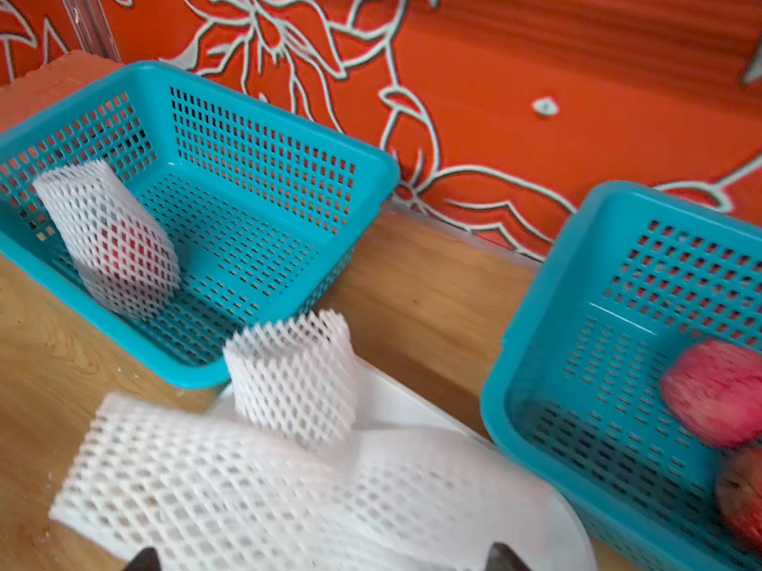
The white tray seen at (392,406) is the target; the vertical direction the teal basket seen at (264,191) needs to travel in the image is down.
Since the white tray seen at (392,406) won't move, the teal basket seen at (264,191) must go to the right in the image to meet it.
